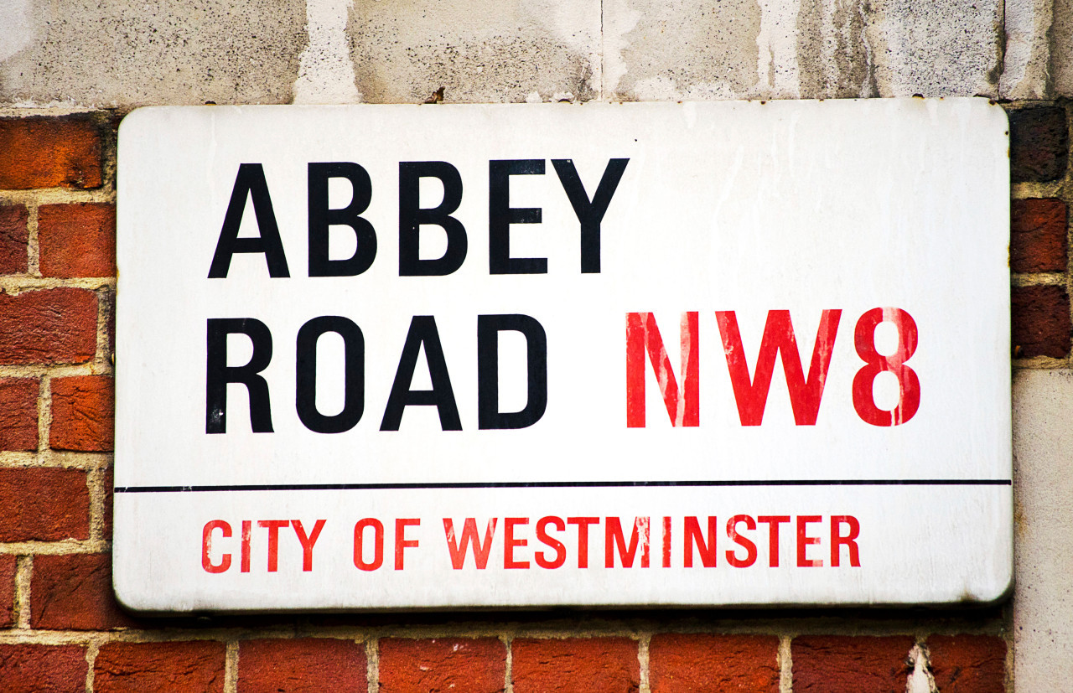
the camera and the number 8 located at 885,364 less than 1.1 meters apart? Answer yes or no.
yes
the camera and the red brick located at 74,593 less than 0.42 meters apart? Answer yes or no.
no
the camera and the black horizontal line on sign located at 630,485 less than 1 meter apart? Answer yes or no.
yes
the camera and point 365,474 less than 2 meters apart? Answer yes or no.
yes
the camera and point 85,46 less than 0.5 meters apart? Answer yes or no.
no
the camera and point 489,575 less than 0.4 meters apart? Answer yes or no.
no
